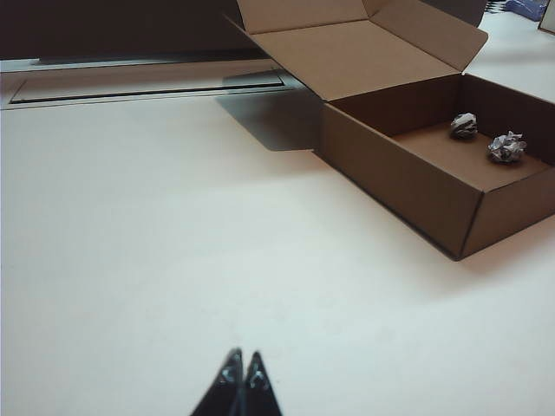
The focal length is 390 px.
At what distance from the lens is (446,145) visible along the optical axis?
0.446 meters

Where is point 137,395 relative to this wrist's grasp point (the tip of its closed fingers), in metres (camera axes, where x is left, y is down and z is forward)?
(0.070, 0.063, 0.118)

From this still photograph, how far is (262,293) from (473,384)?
13.6cm

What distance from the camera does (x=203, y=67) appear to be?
0.654 meters

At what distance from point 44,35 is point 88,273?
1.615 feet

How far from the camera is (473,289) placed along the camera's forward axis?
0.911 ft

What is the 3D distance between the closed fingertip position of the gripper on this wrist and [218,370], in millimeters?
144

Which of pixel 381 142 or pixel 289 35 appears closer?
pixel 381 142

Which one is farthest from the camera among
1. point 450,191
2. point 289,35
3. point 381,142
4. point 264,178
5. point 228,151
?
point 289,35

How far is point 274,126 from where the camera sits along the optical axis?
484mm

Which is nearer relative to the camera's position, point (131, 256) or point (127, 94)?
point (131, 256)

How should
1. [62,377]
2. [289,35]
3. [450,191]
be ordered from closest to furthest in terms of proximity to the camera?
[62,377] → [450,191] → [289,35]

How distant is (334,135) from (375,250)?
0.448ft

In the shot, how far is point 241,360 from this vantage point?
23.1 cm

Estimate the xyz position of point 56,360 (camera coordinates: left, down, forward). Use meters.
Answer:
(0.132, 0.088, 0.229)

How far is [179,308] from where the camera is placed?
0.260 metres

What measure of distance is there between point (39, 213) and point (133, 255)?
0.350 feet

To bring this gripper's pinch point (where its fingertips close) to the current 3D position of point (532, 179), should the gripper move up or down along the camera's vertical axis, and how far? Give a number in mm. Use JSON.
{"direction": "up", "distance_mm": 59}

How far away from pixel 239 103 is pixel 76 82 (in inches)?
10.11

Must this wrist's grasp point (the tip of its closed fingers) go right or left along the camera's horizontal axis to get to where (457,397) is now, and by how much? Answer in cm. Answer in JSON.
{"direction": "right", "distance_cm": 10.3}

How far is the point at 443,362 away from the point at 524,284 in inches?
3.90

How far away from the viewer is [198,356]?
0.232 m

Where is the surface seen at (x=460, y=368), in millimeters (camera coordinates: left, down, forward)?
(-101, 92, 228)

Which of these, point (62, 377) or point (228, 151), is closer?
point (62, 377)

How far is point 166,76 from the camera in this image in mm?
616

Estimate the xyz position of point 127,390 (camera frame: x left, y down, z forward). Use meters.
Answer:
(0.085, 0.099, 0.215)

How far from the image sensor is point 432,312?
26.1 centimetres
